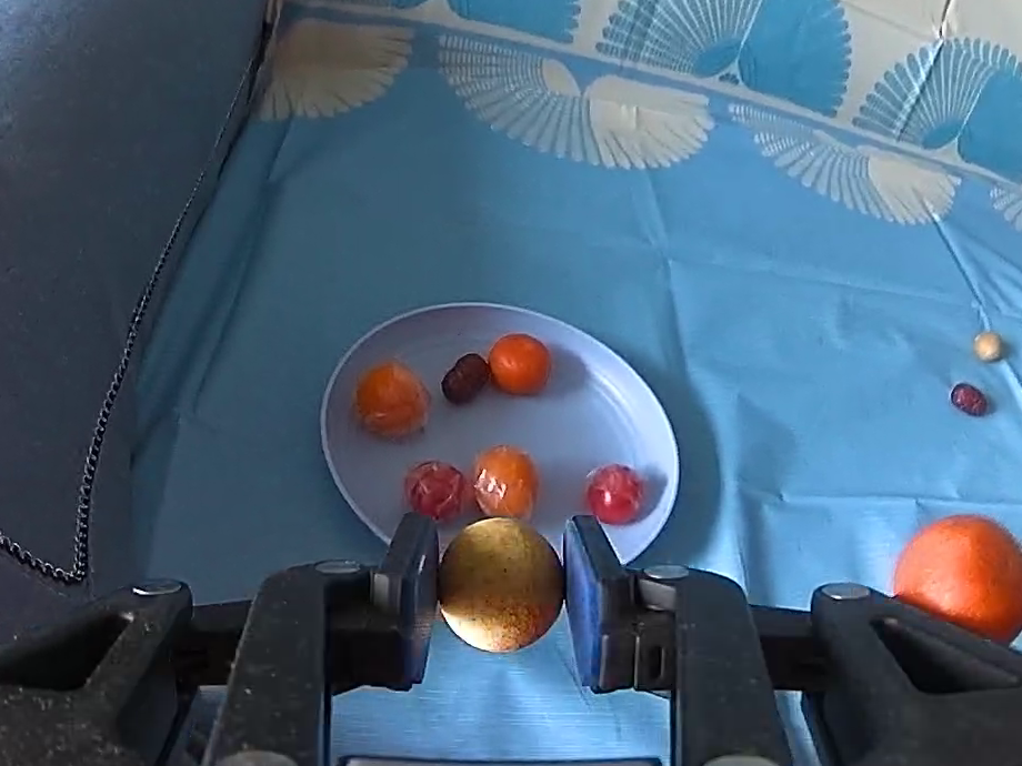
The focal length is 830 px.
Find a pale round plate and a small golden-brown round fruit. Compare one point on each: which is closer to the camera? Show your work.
Pale round plate: at (630, 403), depth ~ 48.3 cm
Small golden-brown round fruit: at (502, 600), depth ~ 12.9 cm
Comparison: 12.9 < 48.3
Closer: small golden-brown round fruit
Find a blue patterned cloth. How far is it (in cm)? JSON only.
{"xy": [808, 303], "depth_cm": 61.2}
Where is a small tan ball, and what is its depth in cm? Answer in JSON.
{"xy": [988, 348], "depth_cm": 60.5}
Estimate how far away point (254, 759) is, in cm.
6.2
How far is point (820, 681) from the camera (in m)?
0.09
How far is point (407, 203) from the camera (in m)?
0.59
